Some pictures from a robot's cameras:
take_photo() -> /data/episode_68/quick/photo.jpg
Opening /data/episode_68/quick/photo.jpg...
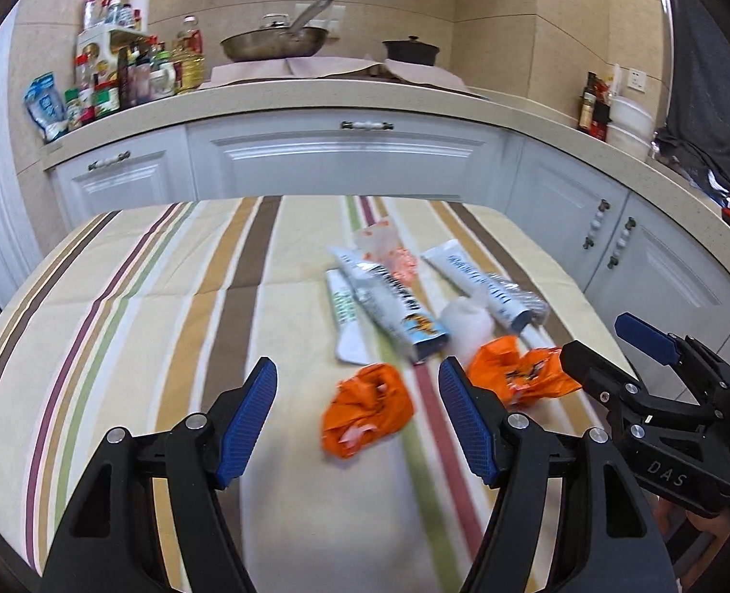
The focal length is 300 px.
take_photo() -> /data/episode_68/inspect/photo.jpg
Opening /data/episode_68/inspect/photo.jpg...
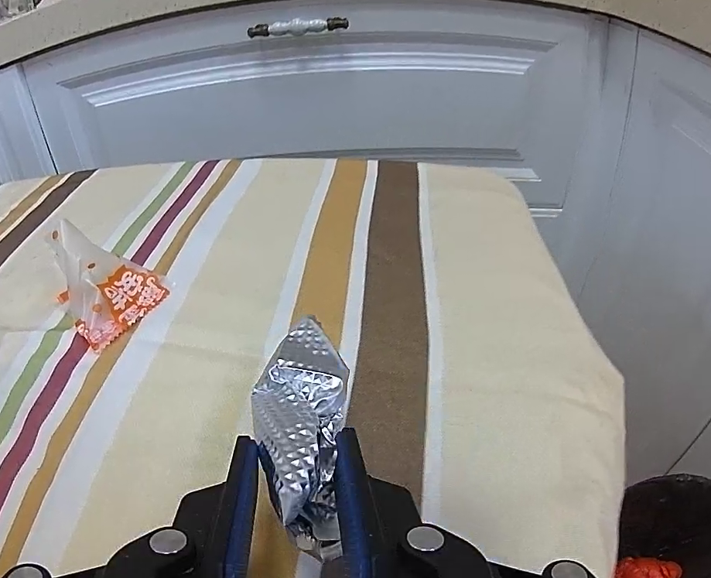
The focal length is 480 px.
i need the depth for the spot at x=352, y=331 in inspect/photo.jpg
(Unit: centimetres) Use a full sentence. The distance between the lens and the spot at x=352, y=331 in inspect/photo.jpg is 21 cm.
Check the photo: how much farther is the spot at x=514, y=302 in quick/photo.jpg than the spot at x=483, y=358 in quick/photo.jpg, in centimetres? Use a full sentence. The depth of the spot at x=514, y=302 in quick/photo.jpg exceeds that of the spot at x=483, y=358 in quick/photo.jpg by 4 cm.
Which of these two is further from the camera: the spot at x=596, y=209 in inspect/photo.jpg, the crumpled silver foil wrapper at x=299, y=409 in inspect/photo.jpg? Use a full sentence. Of the spot at x=596, y=209 in inspect/photo.jpg and the crumpled silver foil wrapper at x=299, y=409 in inspect/photo.jpg, the camera is farther from the spot at x=596, y=209 in inspect/photo.jpg.
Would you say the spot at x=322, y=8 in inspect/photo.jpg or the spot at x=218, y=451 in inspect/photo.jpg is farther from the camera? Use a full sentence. Given the spot at x=322, y=8 in inspect/photo.jpg and the spot at x=218, y=451 in inspect/photo.jpg, the farther one from the lens is the spot at x=322, y=8 in inspect/photo.jpg.
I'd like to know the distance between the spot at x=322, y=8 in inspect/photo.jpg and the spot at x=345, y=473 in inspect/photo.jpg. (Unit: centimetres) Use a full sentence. The Euclidean distance from the spot at x=322, y=8 in inspect/photo.jpg to the spot at x=345, y=473 in inspect/photo.jpg measures 55 cm.
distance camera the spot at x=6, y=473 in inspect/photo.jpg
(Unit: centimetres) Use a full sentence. By my estimate, the spot at x=6, y=473 in inspect/photo.jpg is 15 cm from the camera.
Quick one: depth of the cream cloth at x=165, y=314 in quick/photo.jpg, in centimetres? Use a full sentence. The range from the camera to the cream cloth at x=165, y=314 in quick/photo.jpg is 22 cm.
